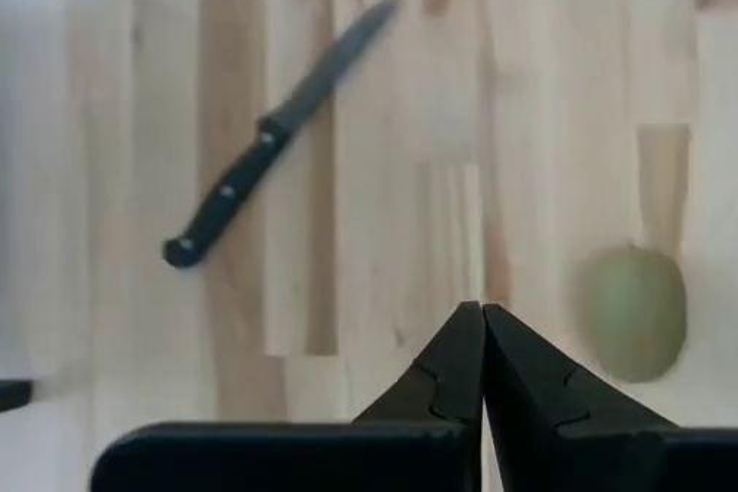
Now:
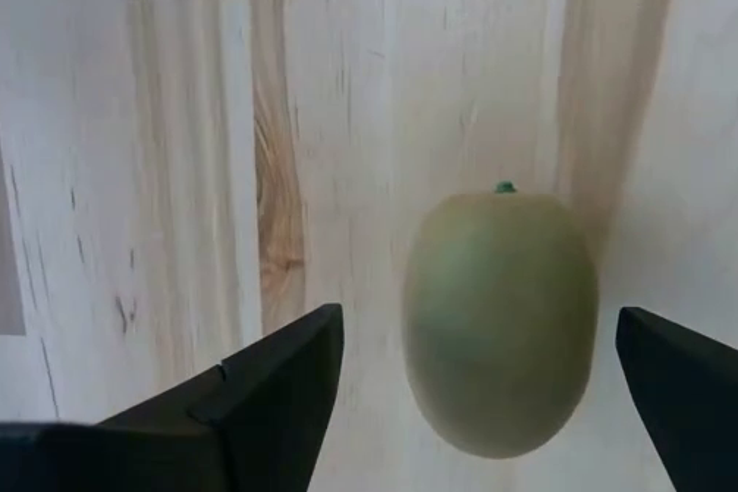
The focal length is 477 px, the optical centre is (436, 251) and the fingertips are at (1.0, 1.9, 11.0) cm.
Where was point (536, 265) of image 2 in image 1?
[662, 287]
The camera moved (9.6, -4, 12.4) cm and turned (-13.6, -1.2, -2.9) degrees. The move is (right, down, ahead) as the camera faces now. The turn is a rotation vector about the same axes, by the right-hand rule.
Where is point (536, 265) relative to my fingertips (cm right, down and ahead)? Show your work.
Match in image 1: (662, 287)
Lens distortion: small
Without the rotation = (662, 287) rotated by (13.6, 1.2, 2.9) degrees = (677, 185)
Parallax in x = 677 - 536 = 141 px
Pixels from centre = 677 - 436 = 241 px
Depth = (focal length * move right - pixels from centre * move ahead) / parallax = (477 * 9.6 - 241 * 12.4) / 141 = (4579.2 - 2988.4) / 141 = 1590.8 / 141 = 11.3 cm
Right of the camera = (x - centre x) * depth / focal length = (536 - 436) * 11.3 / 477 = 2.4 cm
Down from the camera = (y - centre y) * depth / focal length = (265 - 251) * 11.3 / 477 = 0.3 cm
Offset = (right, down, depth) - fingertips = (2.4, 0.3, 11.3) - (1.0, 1.9, 11.0) = (1.4, -1.6, 0.3) cm
Would the fingertips close on that exact spot? maybe
